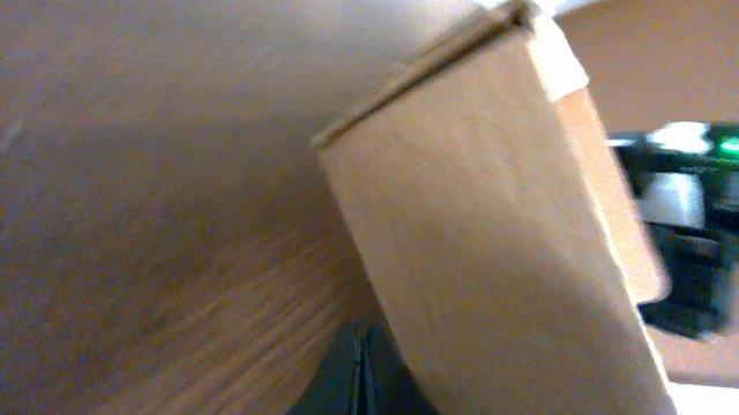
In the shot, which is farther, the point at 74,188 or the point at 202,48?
the point at 202,48

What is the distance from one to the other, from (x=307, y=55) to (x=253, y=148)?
71mm

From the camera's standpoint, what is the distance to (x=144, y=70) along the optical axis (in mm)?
126

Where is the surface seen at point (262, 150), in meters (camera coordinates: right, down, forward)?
(-0.047, -0.025, 0.163)

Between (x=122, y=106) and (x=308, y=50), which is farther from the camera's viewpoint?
(x=308, y=50)

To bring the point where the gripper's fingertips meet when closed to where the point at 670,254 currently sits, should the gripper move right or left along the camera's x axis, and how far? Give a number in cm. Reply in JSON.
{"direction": "right", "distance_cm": 19.9}

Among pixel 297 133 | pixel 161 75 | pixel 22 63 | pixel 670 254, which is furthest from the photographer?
pixel 670 254

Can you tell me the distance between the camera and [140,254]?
0.378ft

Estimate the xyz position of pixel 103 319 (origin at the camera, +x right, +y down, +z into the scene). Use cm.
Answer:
(-7.6, 3.1, 10.5)

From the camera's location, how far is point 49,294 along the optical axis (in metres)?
0.096

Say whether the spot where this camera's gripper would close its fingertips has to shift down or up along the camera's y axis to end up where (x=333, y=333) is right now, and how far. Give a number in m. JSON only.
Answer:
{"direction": "down", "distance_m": 0.027}

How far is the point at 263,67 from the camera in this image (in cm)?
17.2

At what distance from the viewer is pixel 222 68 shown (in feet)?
0.499

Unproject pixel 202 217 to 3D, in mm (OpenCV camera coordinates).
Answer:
(-61, 3, 135)

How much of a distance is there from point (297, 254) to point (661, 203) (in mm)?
248

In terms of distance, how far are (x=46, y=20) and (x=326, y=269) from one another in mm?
134

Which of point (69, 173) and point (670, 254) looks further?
point (670, 254)

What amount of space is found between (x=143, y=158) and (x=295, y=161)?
69mm

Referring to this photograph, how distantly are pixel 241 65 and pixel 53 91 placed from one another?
0.237 ft

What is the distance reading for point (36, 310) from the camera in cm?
9.3

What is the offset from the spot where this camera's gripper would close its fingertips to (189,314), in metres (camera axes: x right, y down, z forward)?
(-0.060, 0.002, 0.030)

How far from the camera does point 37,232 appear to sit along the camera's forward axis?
0.315 feet

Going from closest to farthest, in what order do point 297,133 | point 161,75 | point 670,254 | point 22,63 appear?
point 22,63 → point 161,75 → point 297,133 → point 670,254

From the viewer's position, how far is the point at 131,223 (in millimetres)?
115

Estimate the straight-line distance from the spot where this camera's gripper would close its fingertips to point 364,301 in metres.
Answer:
0.111

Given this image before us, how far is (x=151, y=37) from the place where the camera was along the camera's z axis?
0.130 metres

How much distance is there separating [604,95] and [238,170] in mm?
773
